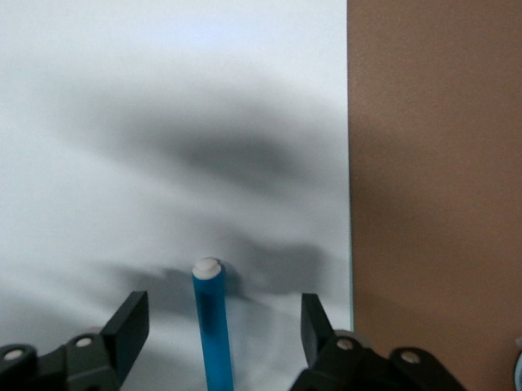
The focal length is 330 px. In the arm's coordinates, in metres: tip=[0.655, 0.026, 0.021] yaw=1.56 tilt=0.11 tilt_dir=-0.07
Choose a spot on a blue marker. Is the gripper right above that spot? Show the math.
Blue marker: at (210, 322)
Spot straight below the gripper: (228, 293)
Offset right in the picture ≈ -0.010 m
Offset up in the picture ≈ -0.014 m
Picture right, in the arm's axes = (cos(yaw), sin(yaw)) = (cos(1.56), sin(1.56)) = (0.011, 1.000)
Picture up, in the arm's axes = (-sin(yaw), cos(yaw)) = (-1.000, 0.011)
Move = offset right · picture right + offset up · picture up = -0.010 · (0.011, 1.000) + (-0.014) · (-1.000, 0.011) = (0.014, -0.010) m
Goal = tip + move = (0.655, 0.026) + (0.014, -0.010) = (0.669, 0.016) m
Distance to move = √(0.014² + (-0.010)²) = 0.017 m
Lined up (within 0.02 m)? 0.017 < 0.02, so yes
